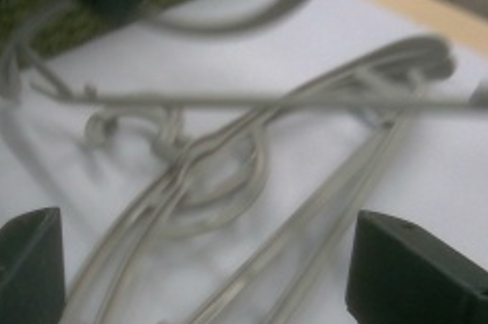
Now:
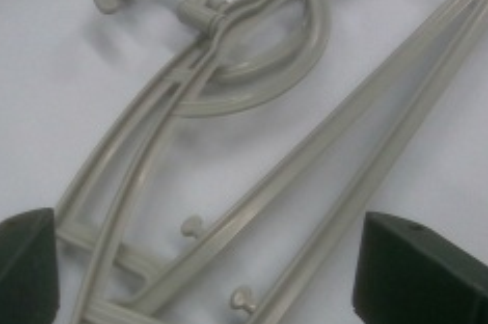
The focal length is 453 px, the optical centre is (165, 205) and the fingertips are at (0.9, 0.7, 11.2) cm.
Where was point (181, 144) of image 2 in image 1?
[154, 260]
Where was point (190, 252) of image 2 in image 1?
out of view
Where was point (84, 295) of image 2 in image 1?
out of view
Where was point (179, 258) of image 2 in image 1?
out of view
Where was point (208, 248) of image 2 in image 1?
out of view
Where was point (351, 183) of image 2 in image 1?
[291, 285]
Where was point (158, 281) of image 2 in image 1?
out of view
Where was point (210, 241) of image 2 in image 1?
out of view
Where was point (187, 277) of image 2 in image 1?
out of view
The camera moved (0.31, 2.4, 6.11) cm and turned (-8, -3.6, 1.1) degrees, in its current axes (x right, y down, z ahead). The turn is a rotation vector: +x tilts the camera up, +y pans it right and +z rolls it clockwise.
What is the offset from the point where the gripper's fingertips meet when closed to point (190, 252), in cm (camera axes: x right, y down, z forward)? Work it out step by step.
Same point in image 1: out of view, so can't triangulate
Depth by eye ≈ 18.9 cm
Right of the camera = (x − centre x) × depth / focal length = (190 − 165) × 18.9 / 453 = 1.0 cm
Down from the camera = (y − centre y) × depth / focal length = (252 − 205) × 18.9 / 453 = 2.0 cm
From the fingertips = (right, down, depth) − fingertips = (1.0, 2.0, 18.9) − (0.9, 0.7, 11.2) = (0.1, 1.3, 7.7) cm
Between the fingers? no
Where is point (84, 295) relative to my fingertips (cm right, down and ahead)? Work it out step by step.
Same point in image 1: out of view, so can't triangulate
Depth by eye ≈ 18.3 cm
Right of the camera = (x − centre x) × depth / focal length = (84 − 165) × 18.3 / 453 = -3.3 cm
Down from the camera = (y − centre y) × depth / focal length = (295 − 205) × 18.3 / 453 = 3.6 cm
From the fingertips = (right, down, depth) − fingertips = (-3.3, 3.6, 18.3) − (0.9, 0.7, 11.2) = (-4.2, 2.9, 7.1) cm
Between the fingers? no
